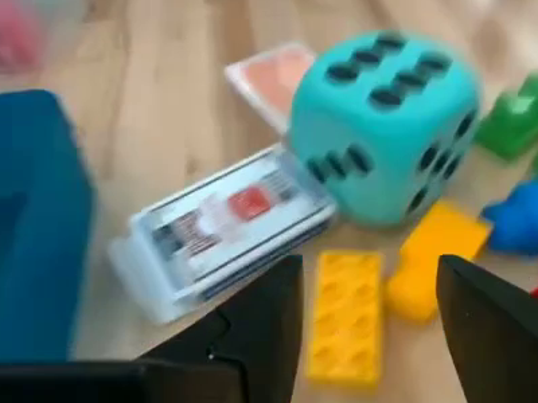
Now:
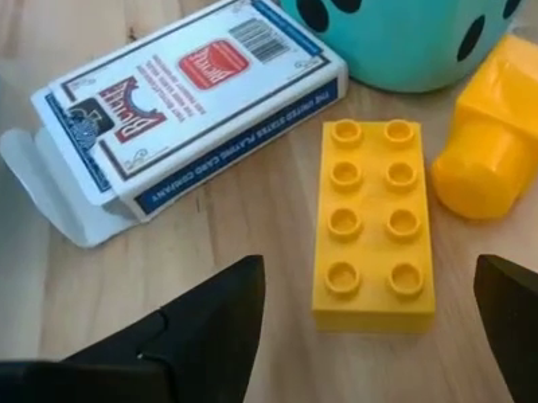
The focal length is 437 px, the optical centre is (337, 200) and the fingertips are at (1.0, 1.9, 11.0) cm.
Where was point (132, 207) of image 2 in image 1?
[194, 300]
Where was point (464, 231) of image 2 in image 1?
[402, 331]
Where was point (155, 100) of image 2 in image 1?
[213, 227]
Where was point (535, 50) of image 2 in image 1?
[454, 215]
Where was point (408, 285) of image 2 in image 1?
[363, 364]
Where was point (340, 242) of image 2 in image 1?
[325, 334]
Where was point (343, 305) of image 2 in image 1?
[325, 375]
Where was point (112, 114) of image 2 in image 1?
[185, 236]
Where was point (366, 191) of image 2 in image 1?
[343, 302]
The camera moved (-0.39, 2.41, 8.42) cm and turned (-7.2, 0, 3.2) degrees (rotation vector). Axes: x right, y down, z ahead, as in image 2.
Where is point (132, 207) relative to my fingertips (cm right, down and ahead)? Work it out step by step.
Same point in image 1: (194, 300)
Lens distortion: small
With the camera's turn undone = (194, 300) rotated by (7.2, 0, -3.2) degrees = (201, 251)
Disparity in x = 201 − 132 = 69 px
Pixels from centre = 201 − 337 = -136 px
Depth = (focal length × move right − pixels from centre × move ahead) / disparity = (437 × (-0.39) − (-136) × 8.42) / 69 = (-170.43 − (-1145.12)) / 69 = 974.69 / 69 = 14.1 cm
Right of the camera = (x − centre x) × depth / focal length = (132 − 337) × 14.1 / 437 = -6.6 cm
Down from the camera = (y − centre y) × depth / focal length = (207 − 200) × 14.1 / 437 = 0.2 cm
From the fingertips = (right, down, depth) − fingertips = (-6.6, 0.2, 14.1) − (1.0, 1.9, 11.0) = (-7.6, -1.7, 3.1) cm
Between the fingers? no
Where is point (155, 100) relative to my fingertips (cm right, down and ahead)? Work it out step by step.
Same point in image 1: (213, 227)
Lens distortion: small
With the camera's turn undone = (213, 227) rotated by (7.2, 0, -3.2) degrees = (213, 179)
Disparity in y = 179 − 100 = 79 px
Pixels from centre = 179 − 200 = -21 px
Depth = (focal length × move down − pixels from centre × move ahead) / disparity = (437 × 2.41 − (-21) × 8.42) / 79 = (1053.17 − (-176.82)) / 79 = 1229.99 / 79 = 15.6 cm
Right of the camera = (x − centre x) × depth / focal length = (155 − 337) × 15.6 / 437 = -6.5 cm
Down from the camera = (y − centre y) × depth / focal length = (100 − 200) × 15.6 / 437 = -3.6 cm
From the fingertips = (right, down, depth) − fingertips = (-6.5, -3.6, 15.6) − (1.0, 1.9, 11.0) = (-7.5, -5.5, 4.6) cm
Between the fingers? no
